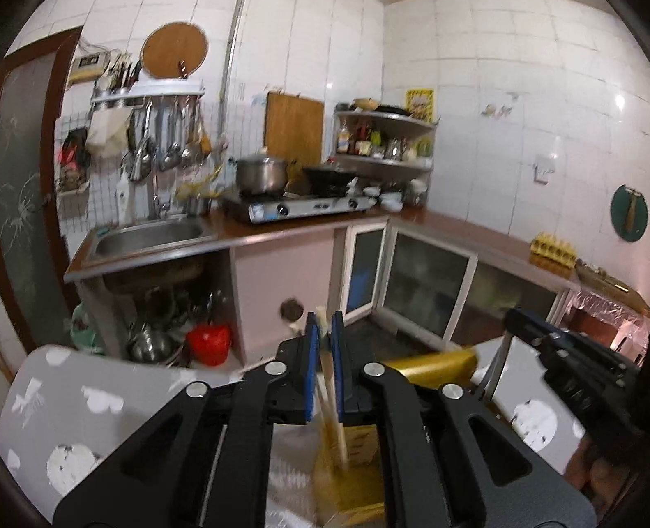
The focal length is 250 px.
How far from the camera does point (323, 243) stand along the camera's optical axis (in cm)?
122.9

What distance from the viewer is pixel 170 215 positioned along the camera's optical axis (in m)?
1.089

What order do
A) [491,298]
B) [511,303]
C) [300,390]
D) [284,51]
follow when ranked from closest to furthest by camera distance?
1. [300,390]
2. [511,303]
3. [491,298]
4. [284,51]

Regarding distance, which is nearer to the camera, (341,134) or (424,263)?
(424,263)

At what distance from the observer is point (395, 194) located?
175.4 cm

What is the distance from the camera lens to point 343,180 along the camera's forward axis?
1.299m

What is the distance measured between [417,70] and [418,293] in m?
1.715

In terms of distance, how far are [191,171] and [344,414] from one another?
1.351m

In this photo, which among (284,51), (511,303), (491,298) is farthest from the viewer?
(284,51)

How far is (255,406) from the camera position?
0.062m

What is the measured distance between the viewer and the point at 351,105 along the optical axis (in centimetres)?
151.9

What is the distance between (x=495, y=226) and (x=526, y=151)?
22.28 inches

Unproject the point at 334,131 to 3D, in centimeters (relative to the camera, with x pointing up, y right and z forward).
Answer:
(94.4, 7.0, 164.4)

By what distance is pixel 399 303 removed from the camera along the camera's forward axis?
4.972 ft

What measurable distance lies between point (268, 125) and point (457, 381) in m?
1.513

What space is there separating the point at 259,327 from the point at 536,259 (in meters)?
1.400

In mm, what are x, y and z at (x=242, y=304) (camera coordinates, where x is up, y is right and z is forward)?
(-168, -342, 1011)

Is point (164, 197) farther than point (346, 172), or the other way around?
point (346, 172)

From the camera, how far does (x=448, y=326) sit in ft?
4.102

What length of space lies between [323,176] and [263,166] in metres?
0.359

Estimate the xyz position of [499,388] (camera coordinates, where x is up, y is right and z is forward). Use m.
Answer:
(-0.201, 0.277, 0.297)

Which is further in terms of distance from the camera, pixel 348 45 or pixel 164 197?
pixel 348 45

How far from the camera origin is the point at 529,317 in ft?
0.430
